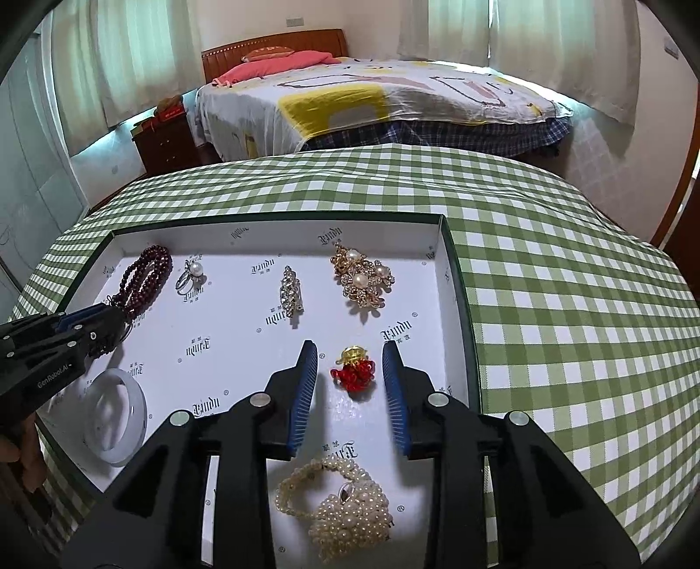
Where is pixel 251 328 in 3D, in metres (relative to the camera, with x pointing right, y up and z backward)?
(-0.061, -0.028, -0.157)

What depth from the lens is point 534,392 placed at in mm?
117

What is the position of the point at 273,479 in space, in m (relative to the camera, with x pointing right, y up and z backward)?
(-0.037, -0.093, -0.099)

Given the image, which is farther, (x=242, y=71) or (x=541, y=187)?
(x=242, y=71)

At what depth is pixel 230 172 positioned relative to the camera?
0.338m

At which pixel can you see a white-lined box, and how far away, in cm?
(455, 280), 13.5 cm

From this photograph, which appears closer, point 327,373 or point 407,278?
point 327,373

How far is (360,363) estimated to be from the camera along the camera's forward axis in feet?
0.403

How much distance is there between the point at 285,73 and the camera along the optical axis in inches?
50.86

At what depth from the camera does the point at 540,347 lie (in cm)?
13.4

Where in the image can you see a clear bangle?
[116, 420]

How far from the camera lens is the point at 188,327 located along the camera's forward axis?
0.160 metres

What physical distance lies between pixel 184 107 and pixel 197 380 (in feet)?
7.075

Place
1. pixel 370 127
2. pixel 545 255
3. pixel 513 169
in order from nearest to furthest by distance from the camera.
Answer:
1. pixel 545 255
2. pixel 513 169
3. pixel 370 127

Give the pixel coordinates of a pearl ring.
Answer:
[193,274]

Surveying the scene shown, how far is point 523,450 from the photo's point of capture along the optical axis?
0.051 m

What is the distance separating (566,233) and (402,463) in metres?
0.251

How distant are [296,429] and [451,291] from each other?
0.105 metres

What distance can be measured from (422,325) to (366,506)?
103 millimetres

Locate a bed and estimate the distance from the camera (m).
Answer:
[372,101], 0.433 m

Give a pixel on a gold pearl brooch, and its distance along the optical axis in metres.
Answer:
(363,280), 0.158 metres

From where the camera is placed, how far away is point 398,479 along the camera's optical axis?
0.098m

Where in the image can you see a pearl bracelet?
(341,512)
